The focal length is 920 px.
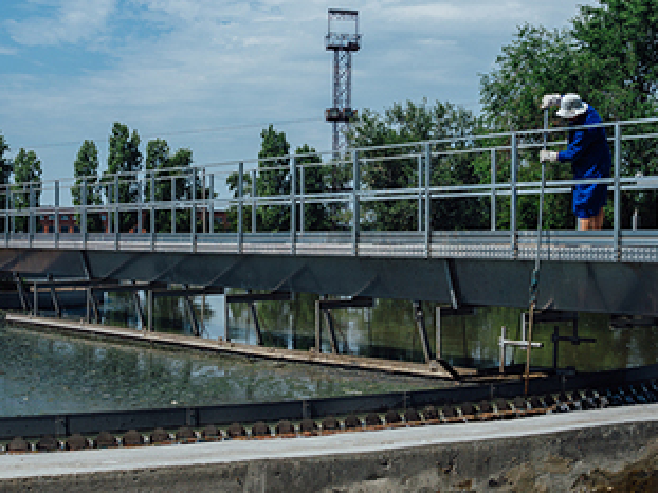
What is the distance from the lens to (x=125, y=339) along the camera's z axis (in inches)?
998

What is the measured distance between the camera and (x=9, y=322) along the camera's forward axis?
30016 millimetres

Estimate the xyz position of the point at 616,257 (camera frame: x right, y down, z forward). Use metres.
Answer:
(3.42, 0.13, 10.78)

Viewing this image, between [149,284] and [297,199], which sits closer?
[297,199]

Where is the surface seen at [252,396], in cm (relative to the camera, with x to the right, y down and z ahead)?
(-135, 269, 1659)

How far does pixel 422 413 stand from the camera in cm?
1234

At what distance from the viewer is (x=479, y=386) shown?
43.5 ft

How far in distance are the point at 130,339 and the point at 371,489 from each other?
20883 mm

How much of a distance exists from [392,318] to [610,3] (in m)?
15.5

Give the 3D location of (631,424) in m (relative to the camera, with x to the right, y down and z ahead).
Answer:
(2.00, 1.17, 5.99)

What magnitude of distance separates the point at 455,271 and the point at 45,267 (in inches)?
715

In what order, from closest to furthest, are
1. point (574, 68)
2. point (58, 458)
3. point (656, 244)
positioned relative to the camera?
1. point (58, 458)
2. point (656, 244)
3. point (574, 68)

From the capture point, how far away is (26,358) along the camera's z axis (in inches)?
876

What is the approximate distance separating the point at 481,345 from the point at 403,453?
62.4 feet

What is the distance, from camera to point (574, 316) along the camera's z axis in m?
15.0

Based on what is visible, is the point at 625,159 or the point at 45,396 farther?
the point at 625,159

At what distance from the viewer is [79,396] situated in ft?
55.6

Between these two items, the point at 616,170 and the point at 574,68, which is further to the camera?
the point at 574,68

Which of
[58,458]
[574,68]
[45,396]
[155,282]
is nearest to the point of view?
[58,458]

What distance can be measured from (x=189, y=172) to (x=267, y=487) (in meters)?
18.3

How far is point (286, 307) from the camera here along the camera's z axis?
113 feet

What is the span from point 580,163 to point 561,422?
6.67 m

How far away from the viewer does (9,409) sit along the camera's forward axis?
15.6 m
